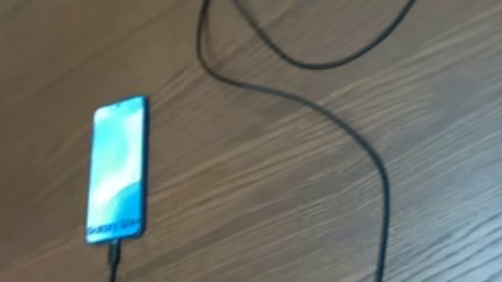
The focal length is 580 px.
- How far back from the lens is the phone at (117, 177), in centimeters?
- 62.6 centimeters.
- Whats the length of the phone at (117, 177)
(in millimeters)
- 155 millimeters.
